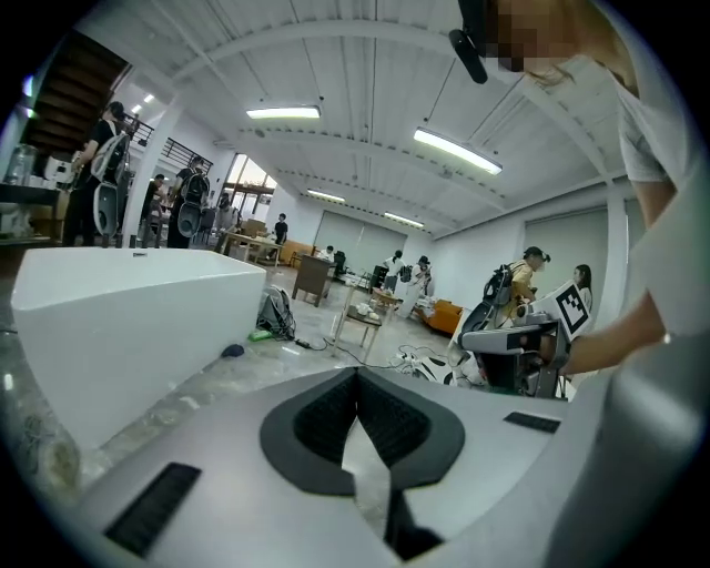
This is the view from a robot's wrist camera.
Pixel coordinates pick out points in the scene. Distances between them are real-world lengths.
Calculate the distance from pixel <466, 194> to pixel <358, 156>.
2.33m

In the actual world, pixel <361, 273> is how far from pixel <351, 143>?
3.43m

In this picture, how far from the camera is pixel <414, 169>?
2.42m

